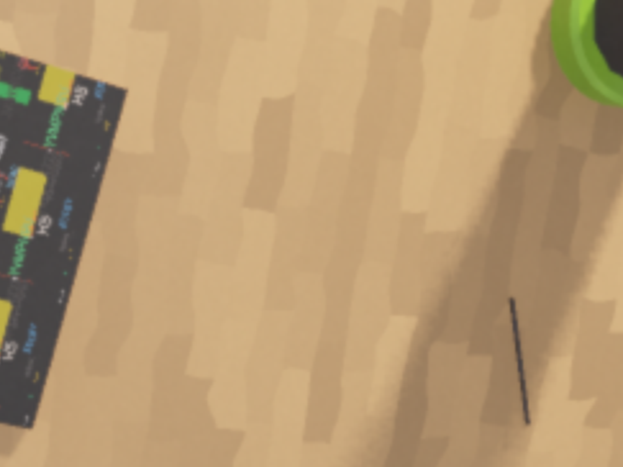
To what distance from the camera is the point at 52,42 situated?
1.466 feet

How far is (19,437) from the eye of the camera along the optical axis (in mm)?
467

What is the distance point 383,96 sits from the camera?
1.651ft

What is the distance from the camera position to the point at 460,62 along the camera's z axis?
1.686ft
